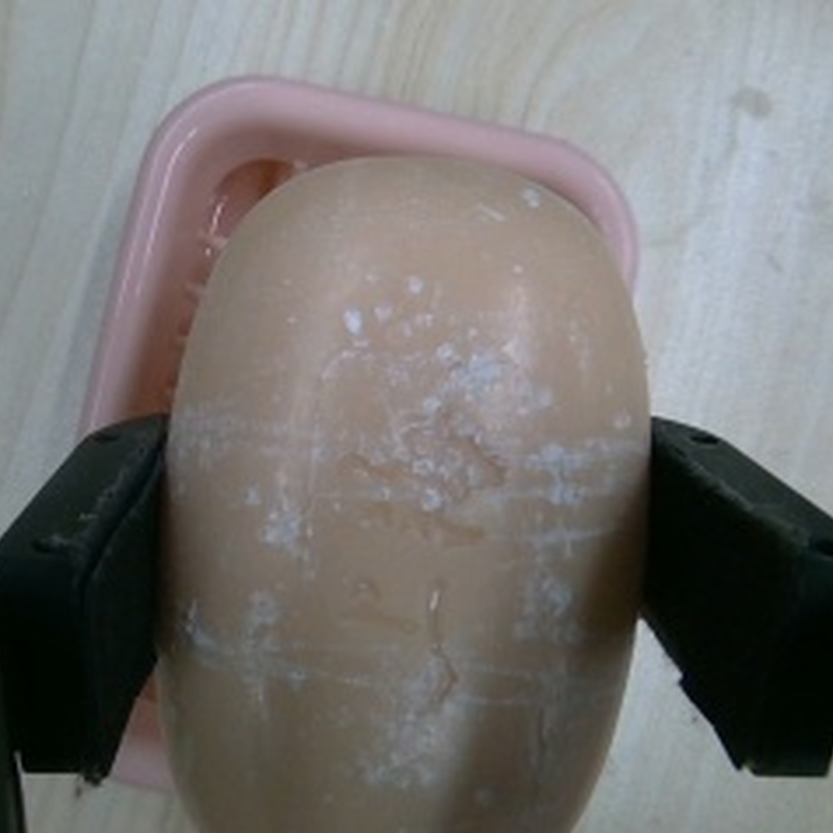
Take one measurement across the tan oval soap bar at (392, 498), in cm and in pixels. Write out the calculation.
True span ≈ 5.2 cm
Opposite edges: (169, 498), (645, 498)
Apparent span = 645 - 169 = 476 px
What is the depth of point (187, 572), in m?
0.081
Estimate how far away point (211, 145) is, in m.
0.135
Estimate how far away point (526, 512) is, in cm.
7.7
